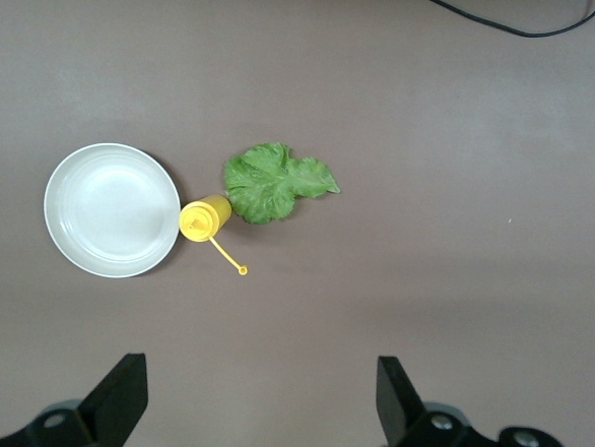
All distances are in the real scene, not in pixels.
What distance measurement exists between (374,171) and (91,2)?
472 mm

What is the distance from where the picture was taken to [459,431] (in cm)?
10.1

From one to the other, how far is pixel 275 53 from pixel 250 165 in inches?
6.53

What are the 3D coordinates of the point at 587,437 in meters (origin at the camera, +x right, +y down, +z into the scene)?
(0.500, 0.369, 0.683)

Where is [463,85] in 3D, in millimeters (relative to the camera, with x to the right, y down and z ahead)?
(247, -205, 584)

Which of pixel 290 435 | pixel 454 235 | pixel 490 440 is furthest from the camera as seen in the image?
pixel 290 435

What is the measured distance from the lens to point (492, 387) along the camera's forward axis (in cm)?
66.1

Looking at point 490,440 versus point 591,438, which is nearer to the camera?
point 490,440

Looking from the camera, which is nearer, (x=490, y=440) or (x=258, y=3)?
(x=490, y=440)

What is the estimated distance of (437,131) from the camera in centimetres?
59.2

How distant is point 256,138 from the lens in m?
0.58

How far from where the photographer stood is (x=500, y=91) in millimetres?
587

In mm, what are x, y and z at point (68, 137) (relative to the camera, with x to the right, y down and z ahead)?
(-339, -127, 573)

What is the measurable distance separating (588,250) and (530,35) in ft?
1.14

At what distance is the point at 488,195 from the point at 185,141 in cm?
47.1

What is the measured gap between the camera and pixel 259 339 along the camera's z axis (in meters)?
0.63

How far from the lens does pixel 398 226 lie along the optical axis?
61.3 cm

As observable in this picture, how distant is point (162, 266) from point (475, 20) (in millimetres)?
594

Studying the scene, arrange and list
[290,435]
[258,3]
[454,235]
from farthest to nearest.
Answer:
1. [290,435]
2. [454,235]
3. [258,3]

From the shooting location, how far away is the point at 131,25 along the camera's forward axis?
1.813 feet

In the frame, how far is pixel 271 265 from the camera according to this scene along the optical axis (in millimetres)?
615

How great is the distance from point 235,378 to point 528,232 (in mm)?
526
